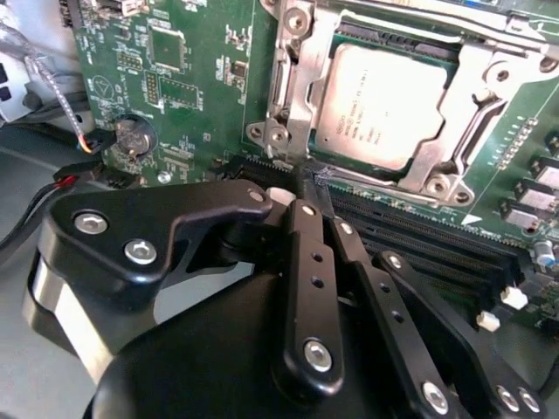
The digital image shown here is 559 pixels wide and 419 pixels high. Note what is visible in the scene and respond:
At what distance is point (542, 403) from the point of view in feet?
0.266

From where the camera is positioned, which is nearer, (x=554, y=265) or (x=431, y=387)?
(x=431, y=387)

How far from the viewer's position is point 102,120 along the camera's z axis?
0.189 metres

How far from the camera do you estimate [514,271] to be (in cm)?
14.7

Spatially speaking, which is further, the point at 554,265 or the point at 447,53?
the point at 554,265

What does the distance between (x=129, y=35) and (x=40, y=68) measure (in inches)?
1.72

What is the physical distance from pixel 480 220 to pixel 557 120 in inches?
1.91

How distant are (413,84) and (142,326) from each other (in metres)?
0.111

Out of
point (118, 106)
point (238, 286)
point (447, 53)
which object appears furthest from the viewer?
point (118, 106)

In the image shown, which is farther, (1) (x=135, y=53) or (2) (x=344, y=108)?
(1) (x=135, y=53)

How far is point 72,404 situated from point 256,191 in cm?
10.6

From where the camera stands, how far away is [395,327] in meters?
0.078

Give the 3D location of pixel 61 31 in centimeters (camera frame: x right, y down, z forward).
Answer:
(-11.4, -9.2, 17.9)

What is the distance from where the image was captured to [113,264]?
0.065 metres

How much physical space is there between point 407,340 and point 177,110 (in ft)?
0.467

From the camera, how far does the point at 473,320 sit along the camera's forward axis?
0.573 feet

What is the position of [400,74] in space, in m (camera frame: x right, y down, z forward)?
(0.042, -0.046, 0.118)

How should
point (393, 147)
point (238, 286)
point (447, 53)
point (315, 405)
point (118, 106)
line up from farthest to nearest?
point (118, 106), point (393, 147), point (447, 53), point (238, 286), point (315, 405)

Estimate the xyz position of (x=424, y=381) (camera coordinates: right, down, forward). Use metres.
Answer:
(0.028, 0.034, 0.066)

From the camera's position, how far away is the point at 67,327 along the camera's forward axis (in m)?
0.071

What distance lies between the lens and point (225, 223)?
10.4 centimetres

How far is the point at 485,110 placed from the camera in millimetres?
118

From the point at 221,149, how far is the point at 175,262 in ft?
0.298
